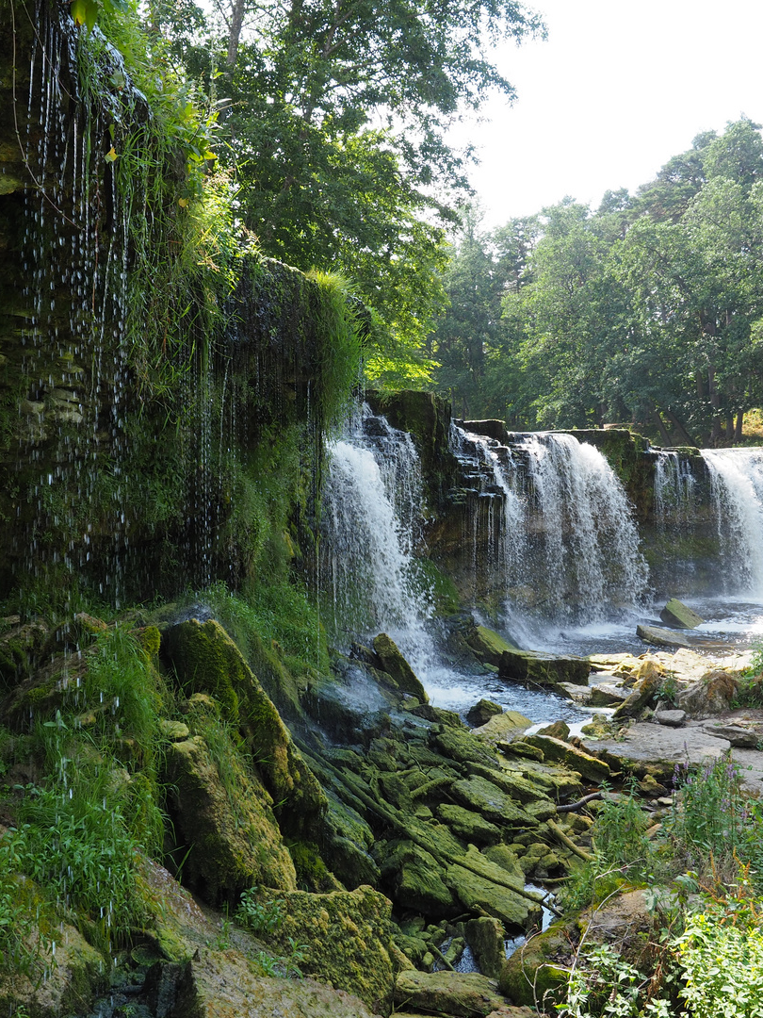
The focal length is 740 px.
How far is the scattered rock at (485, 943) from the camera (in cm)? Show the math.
Edge pixels: (484, 916), (488, 977)
Actual span: about 35.7 cm
Span in the image = sqrt((488 - 484)^2 + (977 - 916)^2) = 61 px
Depth = focal length * actual span / span in the image = 740 * 35.7 / 61 = 433.1 cm
